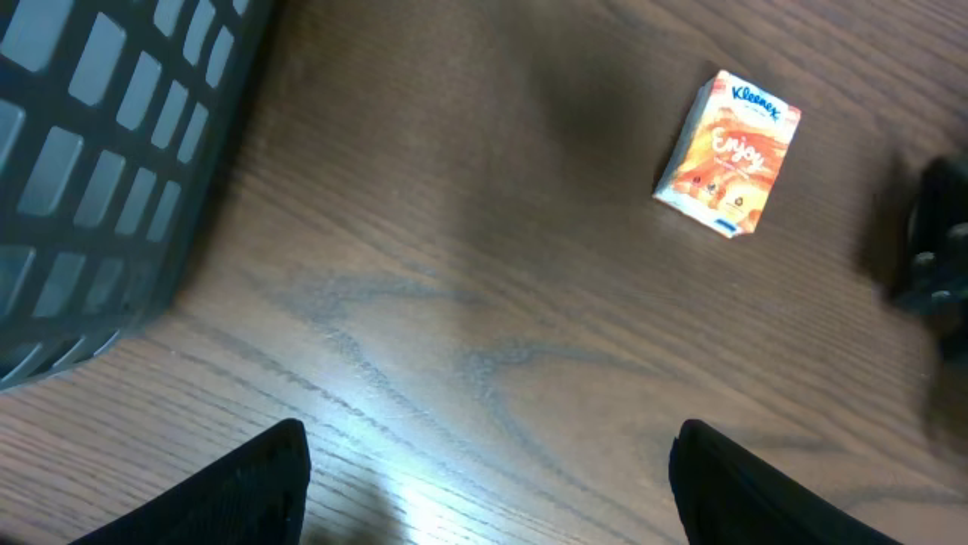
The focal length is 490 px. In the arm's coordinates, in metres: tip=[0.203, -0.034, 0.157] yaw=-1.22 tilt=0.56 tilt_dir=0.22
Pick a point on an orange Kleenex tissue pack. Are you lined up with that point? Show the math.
Orange Kleenex tissue pack: at (720, 174)
Where the gripper would land: (457, 367)
Offset right in the picture ≈ 0.131 m
Offset up in the picture ≈ 0.101 m
Picture right, in the arm's axes = (cos(yaw), sin(yaw)) = (cos(-1.22), sin(-1.22)) = (0.344, -0.939)
Picture up, in the arm's axes = (-sin(yaw), cos(yaw)) = (0.939, 0.344)
Move = offset right · picture right + offset up · picture up = 0.131 · (0.344, -0.939) + 0.101 · (0.939, 0.344) = (0.140, -0.088) m
Goal = tip + move = (0.203, -0.034) + (0.140, -0.088) = (0.343, -0.122) m
Distance to move = √(0.140² + (-0.088)²) = 0.165 m
Lined up (within 0.02 m)? 0.165 ≥ 0.02, so no
